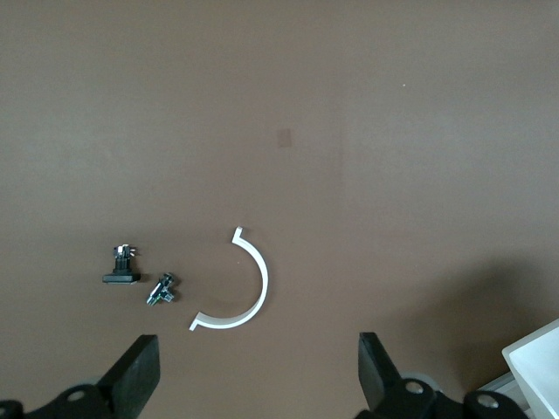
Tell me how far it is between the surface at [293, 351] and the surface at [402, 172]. 364 mm
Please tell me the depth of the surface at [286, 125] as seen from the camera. 558 mm
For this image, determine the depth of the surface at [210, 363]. 601 mm
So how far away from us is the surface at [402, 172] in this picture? 568 mm
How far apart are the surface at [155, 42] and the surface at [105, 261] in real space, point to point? 376 mm
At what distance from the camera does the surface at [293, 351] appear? 600 mm
